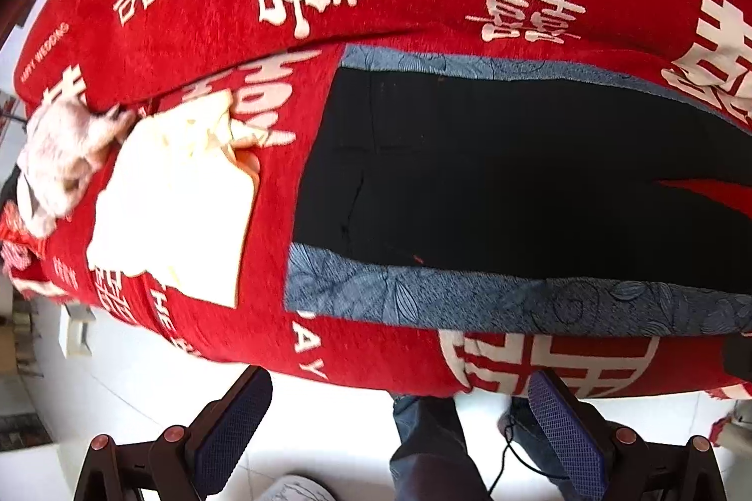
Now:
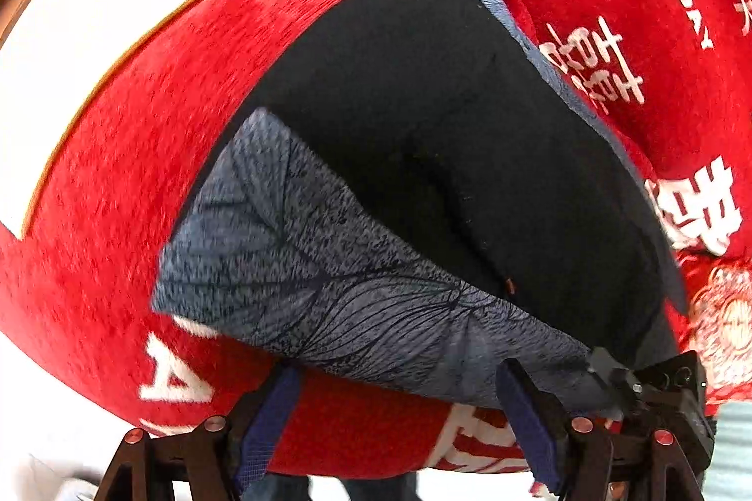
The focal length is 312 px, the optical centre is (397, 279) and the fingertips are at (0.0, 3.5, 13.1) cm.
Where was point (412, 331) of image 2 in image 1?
[370, 294]
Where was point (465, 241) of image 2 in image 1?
[384, 248]
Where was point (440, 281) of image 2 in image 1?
[376, 270]
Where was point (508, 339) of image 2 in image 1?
[420, 286]
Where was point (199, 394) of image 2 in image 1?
[315, 342]
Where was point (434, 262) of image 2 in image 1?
[371, 263]
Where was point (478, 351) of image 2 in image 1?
[404, 295]
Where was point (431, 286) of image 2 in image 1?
[373, 273]
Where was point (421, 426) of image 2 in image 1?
[425, 345]
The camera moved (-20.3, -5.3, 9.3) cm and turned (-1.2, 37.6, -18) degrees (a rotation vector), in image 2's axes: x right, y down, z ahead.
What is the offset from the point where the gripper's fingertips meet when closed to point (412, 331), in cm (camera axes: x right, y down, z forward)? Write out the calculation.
In image 1: (370, 294)
Lens distortion: small
With the camera's turn undone = (370, 294) rotated by (1.2, -37.6, 18) degrees = (111, 238)
Disparity in x = 111 − 412 = -301 px
Pixels from centre = 111 − 397 = -286 px
Depth = (focal length × move right − pixels from centre × move ahead) ÷ disparity = (312 × (-20.3) − (-286) × 9.3) ÷ (-301) = (-6333.6 − (-2659.8)) ÷ (-301) = -3673.8 ÷ (-301) = 12.2 cm
Right of the camera = (x − centre x) × depth ÷ focal length = (412 − 397) × 12.2 ÷ 312 = 0.6 cm
Down from the camera = (y − centre y) × depth ÷ focal length = (331 − 279) × 12.2 ÷ 312 = 2.0 cm
Offset = (right, down, depth) − fingertips = (0.6, 2.0, 12.2) − (0.0, 3.5, 13.1) = (0.6, -1.5, -0.9) cm
Is that point where the fingertips would close? maybe
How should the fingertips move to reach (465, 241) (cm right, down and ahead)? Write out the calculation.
In image 1: (384, 248)
Lens distortion: small
With the camera's turn undone = (384, 248) rotated by (1.2, -37.6, 18) degrees = (157, 189)
Disparity in x = 157 − 465 = -308 px
Pixels from centre = 157 − 397 = -240 px
Depth = (focal length × move right − pixels from centre × move ahead) ÷ disparity = (312 × (-20.3) − (-240) × 9.3) ÷ (-308) = (-6333.6 − (-2232)) ÷ (-308) = -4101.6 ÷ (-308) = 13.3 cm
Right of the camera = (x − centre x) × depth ÷ focal length = (465 − 397) × 13.3 ÷ 312 = 2.9 cm
Down from the camera = (y − centre y) × depth ÷ focal length = (241 − 279) × 13.3 ÷ 312 = -1.6 cm
Offset = (right, down, depth) − fingertips = (2.9, -1.6, 13.3) − (0.0, 3.5, 13.1) = (2.9, -5.1, 0.2) cm
Is that point where the fingertips would close? no
